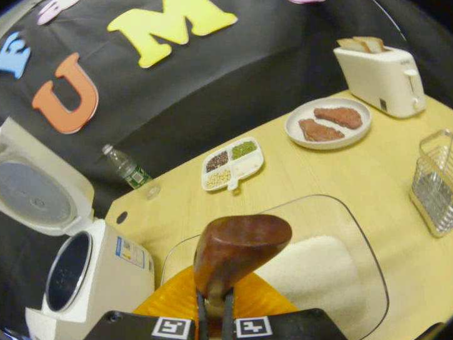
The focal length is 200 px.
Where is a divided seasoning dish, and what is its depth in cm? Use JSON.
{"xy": [231, 164], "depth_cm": 49.8}
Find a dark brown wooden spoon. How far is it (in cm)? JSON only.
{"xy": [242, 239], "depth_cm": 6.6}
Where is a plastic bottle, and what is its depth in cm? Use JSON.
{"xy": [131, 172], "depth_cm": 55.0}
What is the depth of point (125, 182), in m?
0.788
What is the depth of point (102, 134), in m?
0.653
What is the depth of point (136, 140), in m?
0.676
